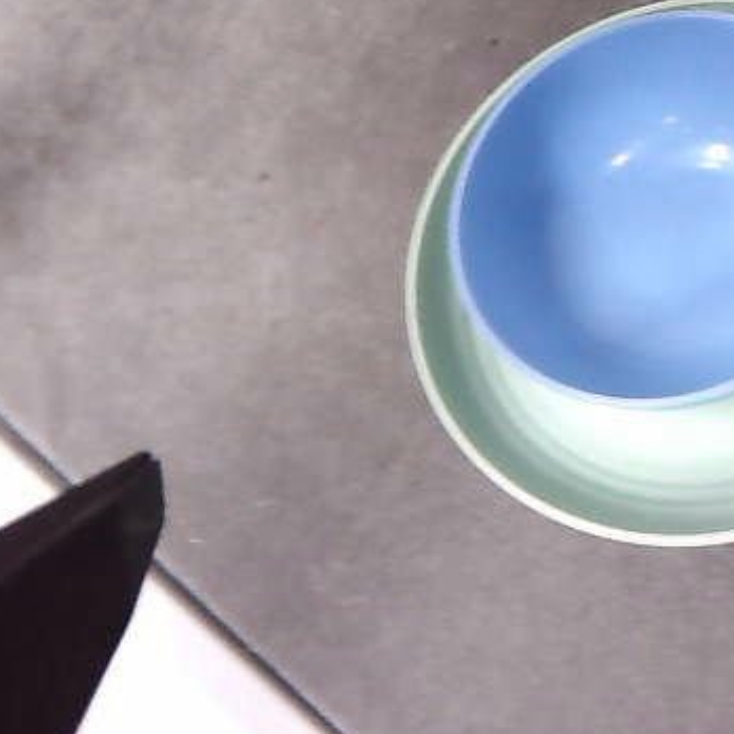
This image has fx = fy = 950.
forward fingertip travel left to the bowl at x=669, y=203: 231 mm
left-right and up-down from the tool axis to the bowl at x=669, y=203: 59 mm to the right / 38 mm down
